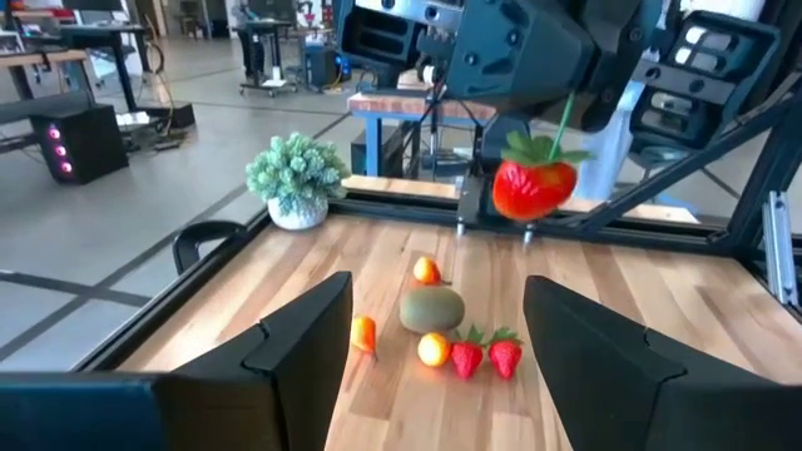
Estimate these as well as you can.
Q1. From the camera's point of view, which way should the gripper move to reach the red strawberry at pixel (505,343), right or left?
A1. right

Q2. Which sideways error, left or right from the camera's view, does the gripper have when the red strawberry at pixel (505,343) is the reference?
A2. left

